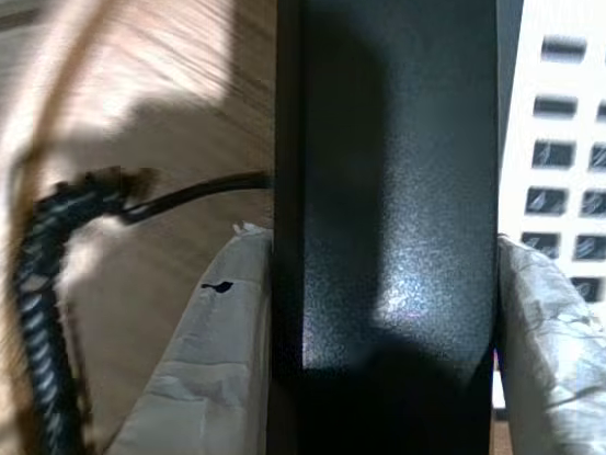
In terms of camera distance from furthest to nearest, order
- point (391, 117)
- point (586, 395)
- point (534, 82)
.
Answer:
1. point (534, 82)
2. point (391, 117)
3. point (586, 395)

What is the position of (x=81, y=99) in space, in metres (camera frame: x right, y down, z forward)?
(-0.078, -0.045, 0.258)

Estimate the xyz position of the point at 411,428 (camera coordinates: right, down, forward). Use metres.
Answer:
(0.015, 0.027, 0.093)

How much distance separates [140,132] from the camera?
0.262 meters

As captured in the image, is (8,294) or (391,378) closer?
(391,378)

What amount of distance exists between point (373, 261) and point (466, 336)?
16 mm

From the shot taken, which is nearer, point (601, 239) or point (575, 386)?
point (575, 386)

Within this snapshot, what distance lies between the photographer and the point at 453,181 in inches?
3.85

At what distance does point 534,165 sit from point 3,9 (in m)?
0.625

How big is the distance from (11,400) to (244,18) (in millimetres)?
162

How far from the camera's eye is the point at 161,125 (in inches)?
10.36

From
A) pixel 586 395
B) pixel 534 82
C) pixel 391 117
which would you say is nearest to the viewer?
pixel 586 395

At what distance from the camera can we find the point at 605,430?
7.0cm

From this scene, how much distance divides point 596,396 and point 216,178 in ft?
0.676

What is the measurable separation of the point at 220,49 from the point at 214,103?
0.019 m

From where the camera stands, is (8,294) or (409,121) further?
(8,294)

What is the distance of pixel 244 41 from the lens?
0.265 meters

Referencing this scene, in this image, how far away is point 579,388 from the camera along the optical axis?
76 mm

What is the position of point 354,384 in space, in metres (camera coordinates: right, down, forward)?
(0.007, 0.021, 0.093)

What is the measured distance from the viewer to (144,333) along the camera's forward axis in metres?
0.268

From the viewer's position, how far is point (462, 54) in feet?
0.329

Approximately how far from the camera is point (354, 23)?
99 mm
